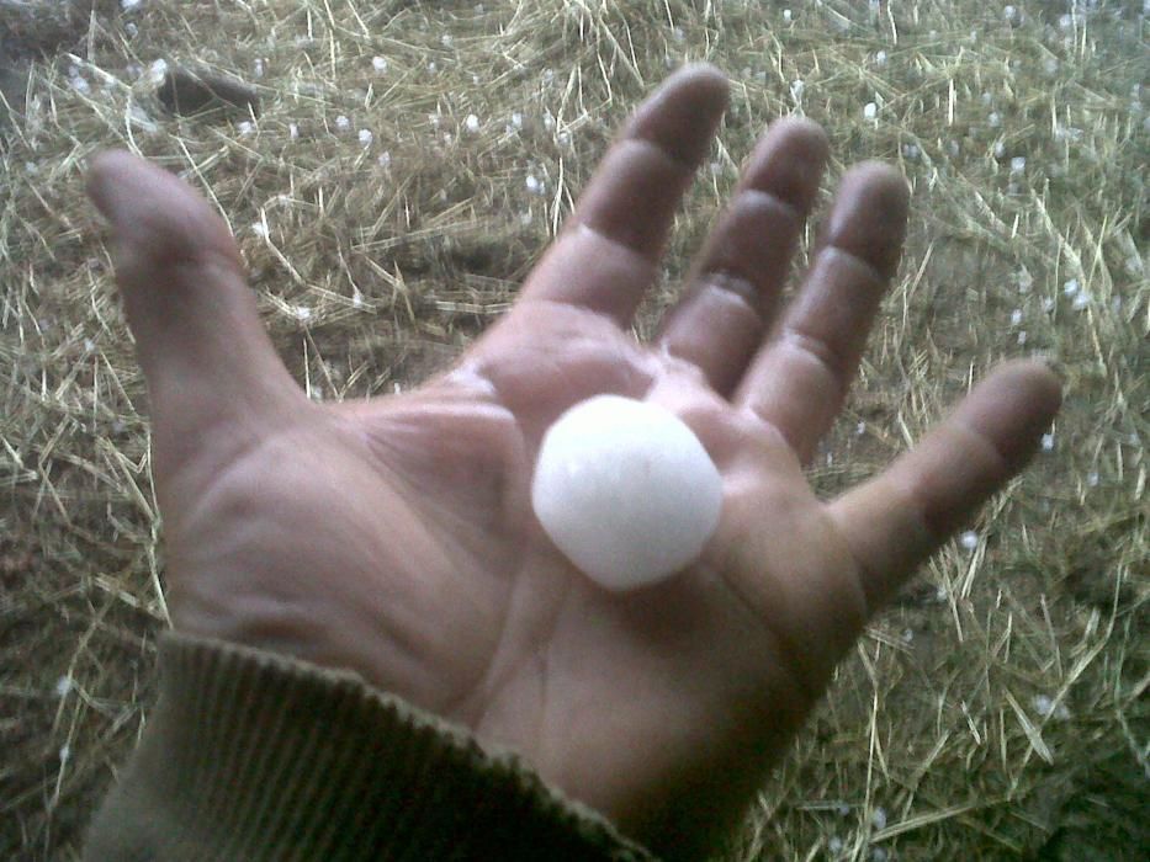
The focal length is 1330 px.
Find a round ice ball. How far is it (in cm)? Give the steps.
Location: (625, 491)
Edge pixels: (563, 415), (684, 565)
Size in the image = sqrt((684 - 563)^2 + (565 - 415)^2) = 193 px
True size ≈ 4.4 cm
Distance = focal length * true size / size in the image = 1330 * 4.4 / 193 = 30.3 cm
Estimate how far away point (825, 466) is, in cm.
41.0
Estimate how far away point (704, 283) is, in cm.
36.5
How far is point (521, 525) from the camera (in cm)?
30.9
